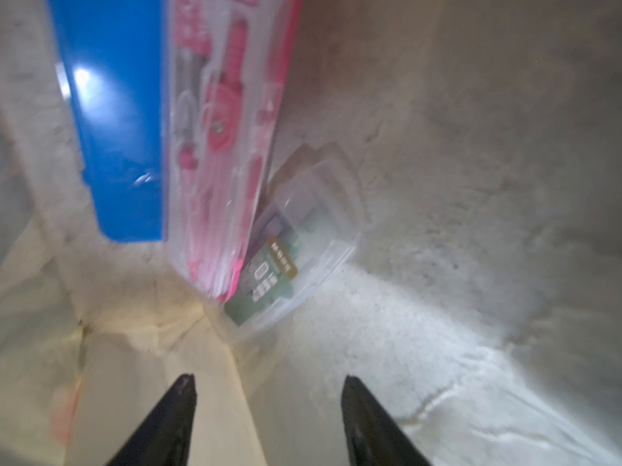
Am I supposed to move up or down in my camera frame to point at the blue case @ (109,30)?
up
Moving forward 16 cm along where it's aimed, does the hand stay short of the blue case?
Nope
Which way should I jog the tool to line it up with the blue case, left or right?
left
